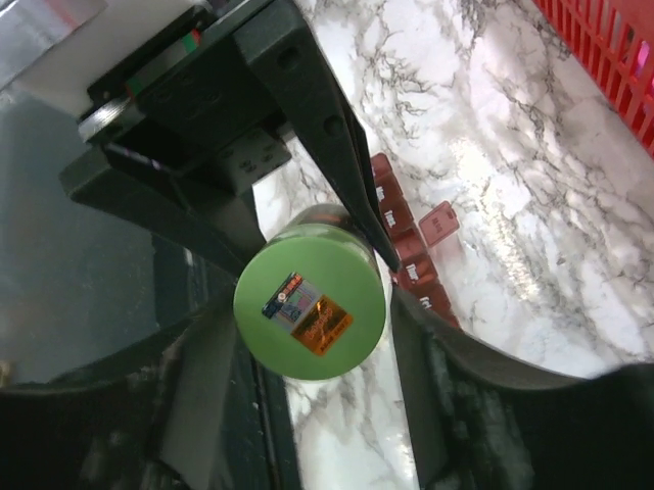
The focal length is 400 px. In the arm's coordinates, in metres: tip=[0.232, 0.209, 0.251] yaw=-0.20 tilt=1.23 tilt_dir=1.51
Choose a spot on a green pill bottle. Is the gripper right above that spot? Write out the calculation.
Green pill bottle: at (310, 303)
Spot straight below the gripper: (313, 300)
Offset right in the image ≈ 0.007 m
Offset up in the image ≈ -0.005 m
Image right, in the arm's axes = (cos(yaw), sin(yaw)) = (cos(-0.20), sin(-0.20)) = (0.980, -0.199)
Image up, in the arm's axes = (-sin(yaw), cos(yaw)) = (0.199, 0.980)
Move = offset right × image right + offset up × image up = 0.007 × (0.980, -0.199) + (-0.005) × (0.199, 0.980) = (0.006, -0.006) m
Target = tip + move = (0.232, 0.209) + (0.006, -0.006) = (0.238, 0.203) m
Length of the move = √(0.006² + (-0.006)²) = 0.008 m
Lined up (within 0.02 m)? 0.008 < 0.02, so yes
